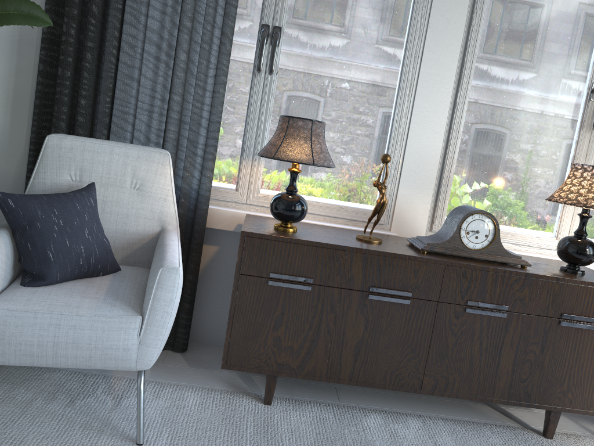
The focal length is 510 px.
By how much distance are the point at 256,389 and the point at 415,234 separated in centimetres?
92

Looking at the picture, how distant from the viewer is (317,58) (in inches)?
84.1

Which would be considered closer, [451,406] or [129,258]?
[129,258]

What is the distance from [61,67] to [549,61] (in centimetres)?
197

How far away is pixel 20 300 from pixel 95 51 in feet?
3.30

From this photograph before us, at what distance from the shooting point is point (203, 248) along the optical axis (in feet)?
7.18

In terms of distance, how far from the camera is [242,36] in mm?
2111

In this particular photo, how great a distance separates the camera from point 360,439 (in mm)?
1686

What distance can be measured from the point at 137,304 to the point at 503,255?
1.25 metres

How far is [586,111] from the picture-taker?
7.21 ft

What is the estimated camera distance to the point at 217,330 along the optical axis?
2237 millimetres

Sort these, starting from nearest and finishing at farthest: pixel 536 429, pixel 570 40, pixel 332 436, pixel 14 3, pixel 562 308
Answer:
pixel 14 3 → pixel 332 436 → pixel 562 308 → pixel 536 429 → pixel 570 40

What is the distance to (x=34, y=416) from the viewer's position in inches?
60.0

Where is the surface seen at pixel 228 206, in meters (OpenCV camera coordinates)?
(-0.29, 0.02, 2.18)

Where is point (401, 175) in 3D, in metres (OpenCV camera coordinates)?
(0.44, -0.11, 2.19)

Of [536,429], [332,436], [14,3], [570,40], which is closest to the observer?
[14,3]

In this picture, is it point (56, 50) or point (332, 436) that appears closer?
point (332, 436)

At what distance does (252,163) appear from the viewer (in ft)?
7.05

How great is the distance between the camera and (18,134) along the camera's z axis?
2.09 metres

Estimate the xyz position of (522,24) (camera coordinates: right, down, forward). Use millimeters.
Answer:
(951, -747, 2164)

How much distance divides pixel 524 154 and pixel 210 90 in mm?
1364

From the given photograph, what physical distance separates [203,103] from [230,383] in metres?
1.07
